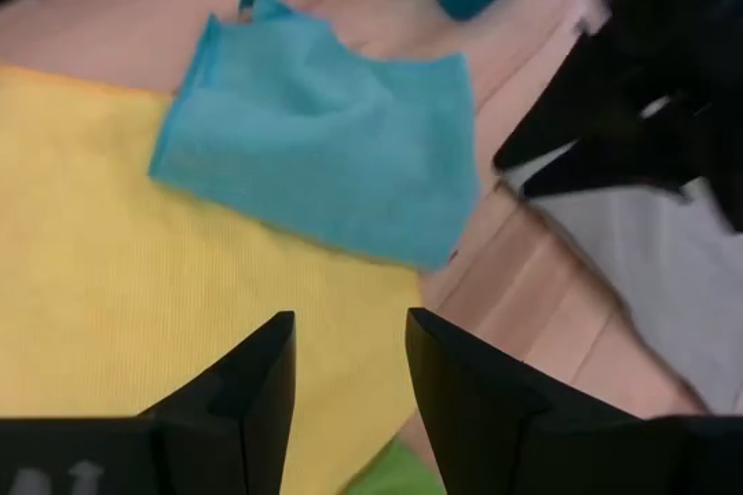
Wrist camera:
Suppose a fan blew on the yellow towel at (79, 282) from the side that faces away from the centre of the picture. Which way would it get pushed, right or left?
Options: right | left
right

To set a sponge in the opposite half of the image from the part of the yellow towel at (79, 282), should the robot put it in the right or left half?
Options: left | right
right

